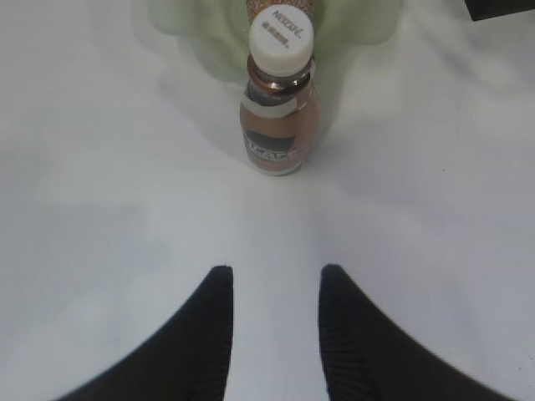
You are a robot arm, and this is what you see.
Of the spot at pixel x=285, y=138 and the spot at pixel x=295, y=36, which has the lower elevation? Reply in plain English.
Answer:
It's the spot at pixel x=285, y=138.
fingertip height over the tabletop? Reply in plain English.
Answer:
The drop is 8.6 inches.
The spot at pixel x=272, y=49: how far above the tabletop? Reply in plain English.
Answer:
It's 6.5 inches up.
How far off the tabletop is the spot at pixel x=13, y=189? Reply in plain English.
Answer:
Its height is 0.0 inches.
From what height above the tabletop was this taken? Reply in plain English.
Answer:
The camera is at 13.5 inches.
